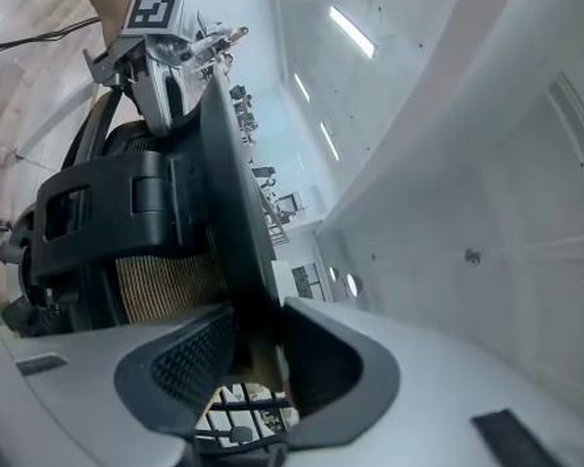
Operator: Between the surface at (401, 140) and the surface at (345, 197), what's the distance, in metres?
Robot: about 1.853 metres
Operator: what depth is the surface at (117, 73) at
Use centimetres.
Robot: about 13.0 centimetres
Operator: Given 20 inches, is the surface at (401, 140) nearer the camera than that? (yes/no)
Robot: no
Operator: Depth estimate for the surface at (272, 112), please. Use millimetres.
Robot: about 5709 millimetres
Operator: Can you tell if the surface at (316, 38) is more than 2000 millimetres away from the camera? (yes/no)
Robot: yes
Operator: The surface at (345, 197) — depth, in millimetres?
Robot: about 3175 millimetres
